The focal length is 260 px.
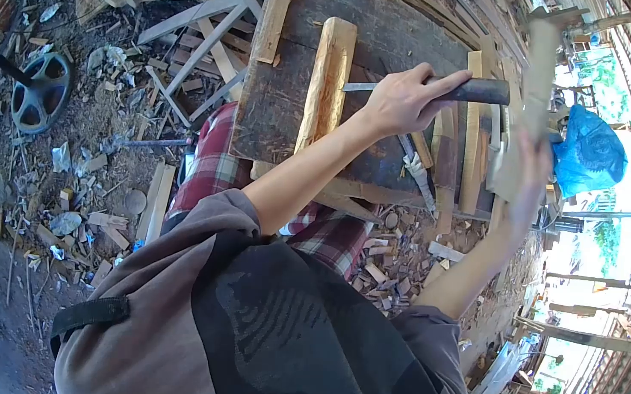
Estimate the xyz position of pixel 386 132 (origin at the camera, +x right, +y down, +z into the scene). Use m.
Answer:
(0.094, -0.083, 0.328)

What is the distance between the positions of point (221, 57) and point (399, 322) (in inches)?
40.39

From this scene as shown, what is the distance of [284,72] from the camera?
1.211 ft

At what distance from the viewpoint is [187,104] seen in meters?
0.94

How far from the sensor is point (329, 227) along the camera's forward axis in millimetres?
645

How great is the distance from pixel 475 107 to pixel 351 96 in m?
0.33

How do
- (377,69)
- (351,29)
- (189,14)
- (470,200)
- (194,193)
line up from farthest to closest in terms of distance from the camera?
(189,14) > (470,200) > (194,193) > (377,69) > (351,29)

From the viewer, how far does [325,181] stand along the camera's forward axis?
0.35 metres

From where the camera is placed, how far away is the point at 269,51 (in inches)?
13.57

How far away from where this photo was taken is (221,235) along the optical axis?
0.23m

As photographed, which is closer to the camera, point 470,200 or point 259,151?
point 259,151

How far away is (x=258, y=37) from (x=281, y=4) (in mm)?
77

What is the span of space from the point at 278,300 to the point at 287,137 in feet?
0.83

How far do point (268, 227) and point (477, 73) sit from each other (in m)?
0.61

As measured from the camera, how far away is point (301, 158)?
0.34 metres

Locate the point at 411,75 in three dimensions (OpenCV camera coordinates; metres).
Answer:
(0.121, -0.147, 0.283)

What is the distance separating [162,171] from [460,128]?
1.01m

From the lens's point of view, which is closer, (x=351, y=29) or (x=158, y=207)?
(x=351, y=29)

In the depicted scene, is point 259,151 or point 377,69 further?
point 377,69

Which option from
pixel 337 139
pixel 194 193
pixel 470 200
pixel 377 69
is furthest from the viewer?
pixel 470 200

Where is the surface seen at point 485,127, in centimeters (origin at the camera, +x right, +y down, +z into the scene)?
(41.3, -15.9, 51.7)

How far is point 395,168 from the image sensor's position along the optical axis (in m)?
0.47

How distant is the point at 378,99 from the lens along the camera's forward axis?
1.041ft
